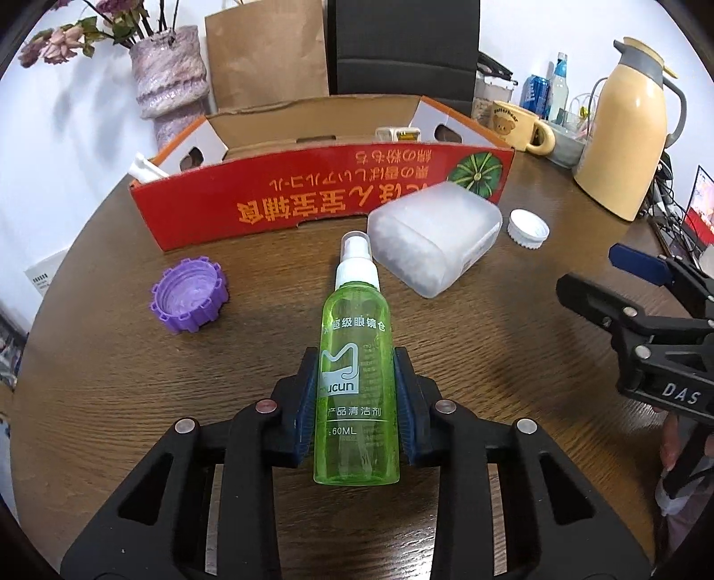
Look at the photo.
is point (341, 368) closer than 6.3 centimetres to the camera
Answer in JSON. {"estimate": false}
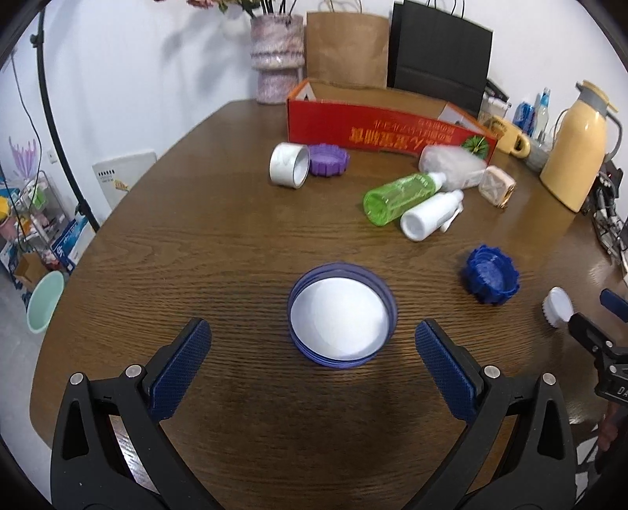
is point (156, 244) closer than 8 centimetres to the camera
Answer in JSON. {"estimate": false}
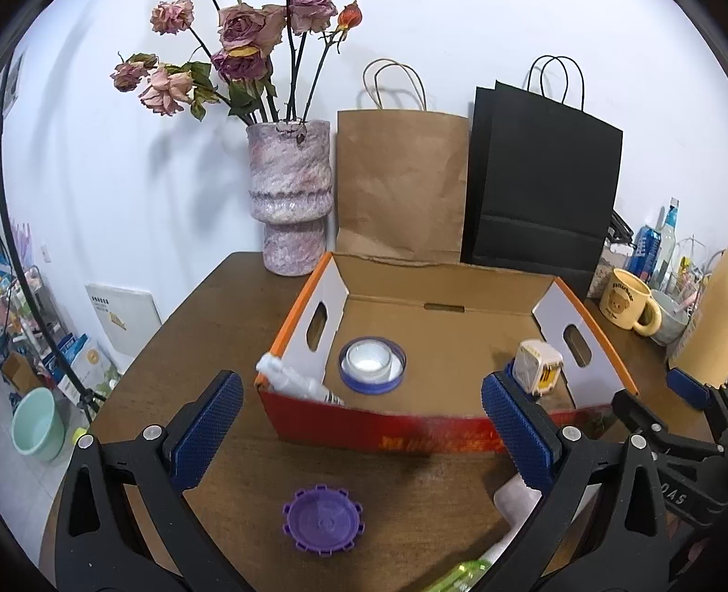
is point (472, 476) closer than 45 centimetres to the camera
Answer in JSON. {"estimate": true}
